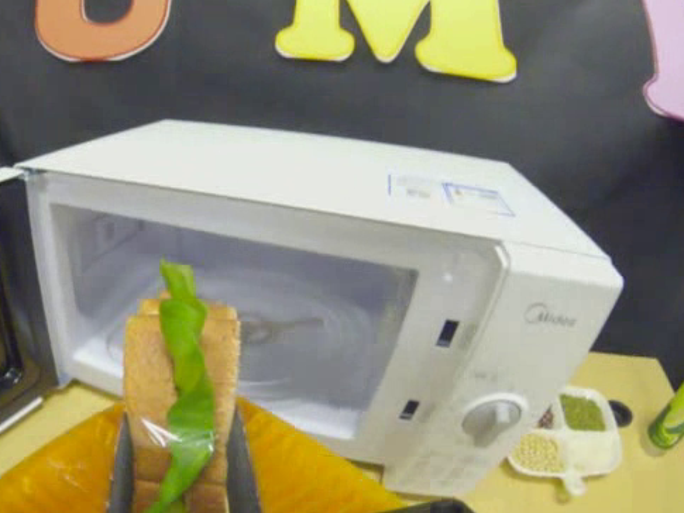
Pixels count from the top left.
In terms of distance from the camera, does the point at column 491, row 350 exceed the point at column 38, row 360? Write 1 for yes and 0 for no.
0

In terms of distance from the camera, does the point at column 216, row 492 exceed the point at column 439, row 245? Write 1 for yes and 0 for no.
0

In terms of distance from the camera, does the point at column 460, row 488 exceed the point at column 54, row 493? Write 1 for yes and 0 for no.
1

